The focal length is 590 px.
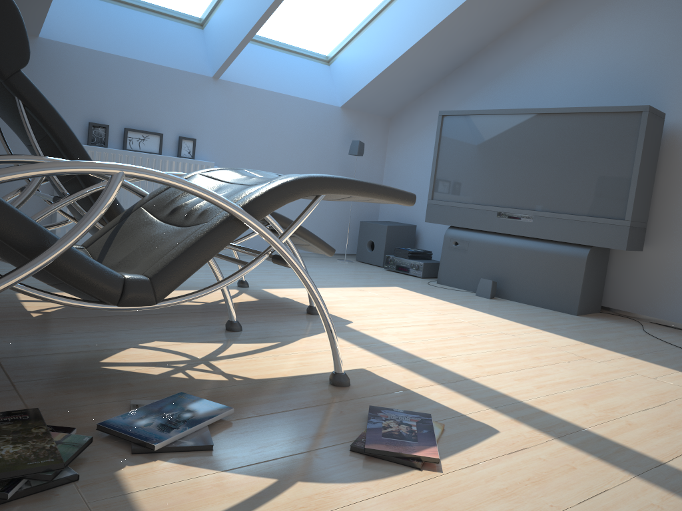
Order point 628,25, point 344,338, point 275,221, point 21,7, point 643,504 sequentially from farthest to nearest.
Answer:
point 628,25 → point 21,7 → point 275,221 → point 344,338 → point 643,504

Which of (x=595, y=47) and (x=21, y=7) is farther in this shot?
(x=595, y=47)

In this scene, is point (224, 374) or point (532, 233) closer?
point (224, 374)

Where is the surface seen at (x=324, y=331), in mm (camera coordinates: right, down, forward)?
(-81, 362, 2804)

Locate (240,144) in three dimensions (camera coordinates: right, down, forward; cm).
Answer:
(-89, -98, 521)

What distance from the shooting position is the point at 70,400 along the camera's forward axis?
5.41 feet

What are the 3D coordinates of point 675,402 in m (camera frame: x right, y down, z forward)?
(1.30, 0.57, 2.30)

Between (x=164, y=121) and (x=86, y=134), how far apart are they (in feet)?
2.03

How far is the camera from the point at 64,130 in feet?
7.61

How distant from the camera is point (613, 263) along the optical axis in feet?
14.4

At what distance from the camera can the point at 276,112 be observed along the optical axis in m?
5.39

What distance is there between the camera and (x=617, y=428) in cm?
192

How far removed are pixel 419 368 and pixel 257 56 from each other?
155 inches

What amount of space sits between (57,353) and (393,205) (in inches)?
178

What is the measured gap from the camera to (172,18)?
16.2 ft

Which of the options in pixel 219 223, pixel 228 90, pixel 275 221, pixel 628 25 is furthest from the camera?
pixel 228 90

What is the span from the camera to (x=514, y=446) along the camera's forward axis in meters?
1.68

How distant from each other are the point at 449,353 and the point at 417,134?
371 centimetres

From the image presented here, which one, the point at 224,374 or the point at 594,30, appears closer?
the point at 224,374

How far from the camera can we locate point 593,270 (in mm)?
4179

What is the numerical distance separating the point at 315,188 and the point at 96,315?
1.32 meters

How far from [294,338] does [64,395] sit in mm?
1098

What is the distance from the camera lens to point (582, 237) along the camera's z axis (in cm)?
412
